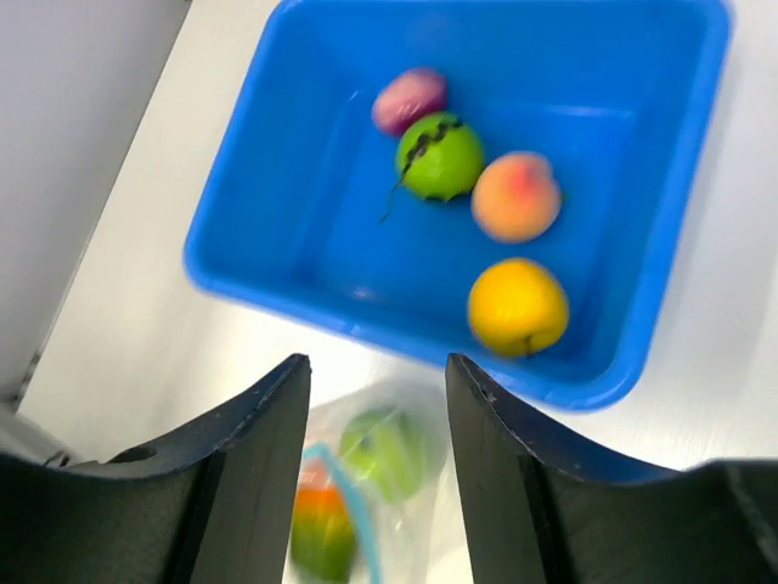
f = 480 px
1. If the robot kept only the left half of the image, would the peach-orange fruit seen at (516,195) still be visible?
No.
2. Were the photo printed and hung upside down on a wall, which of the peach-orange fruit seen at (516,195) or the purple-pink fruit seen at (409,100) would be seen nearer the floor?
The purple-pink fruit.
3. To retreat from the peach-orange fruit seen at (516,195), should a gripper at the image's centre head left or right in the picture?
Left.
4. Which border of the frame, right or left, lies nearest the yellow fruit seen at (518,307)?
Right.
